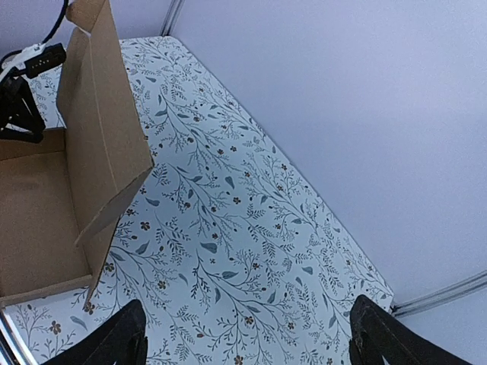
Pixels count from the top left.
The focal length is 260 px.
Operator: Would the box @ (68,186) have to move leftward in the picture to reach its centre?
(A) no (B) yes
Robot: A
Operator: On which side should I place a label so it stays clear of the box @ (68,186), right or left?
(A) right (B) left
Robot: A
